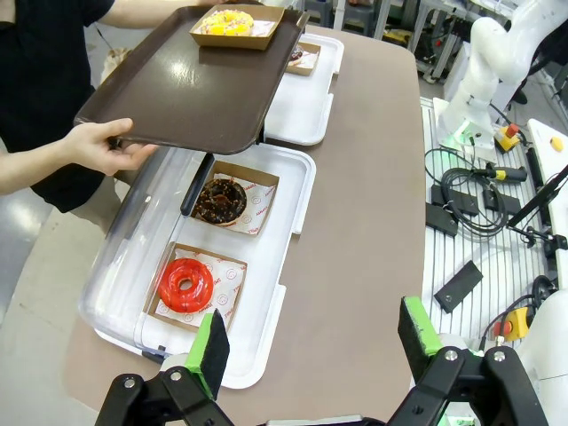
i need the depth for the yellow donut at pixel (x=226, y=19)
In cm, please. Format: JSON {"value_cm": 49.9}
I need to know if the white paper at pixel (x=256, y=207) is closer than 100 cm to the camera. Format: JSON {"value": true}
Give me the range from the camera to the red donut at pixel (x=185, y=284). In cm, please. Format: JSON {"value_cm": 50.7}
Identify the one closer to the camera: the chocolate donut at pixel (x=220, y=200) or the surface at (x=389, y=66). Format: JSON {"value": "chocolate donut at pixel (x=220, y=200)"}
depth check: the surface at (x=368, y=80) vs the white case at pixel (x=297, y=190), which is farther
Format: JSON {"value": "surface at (x=368, y=80)"}
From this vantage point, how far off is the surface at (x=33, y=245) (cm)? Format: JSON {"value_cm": 140.7}
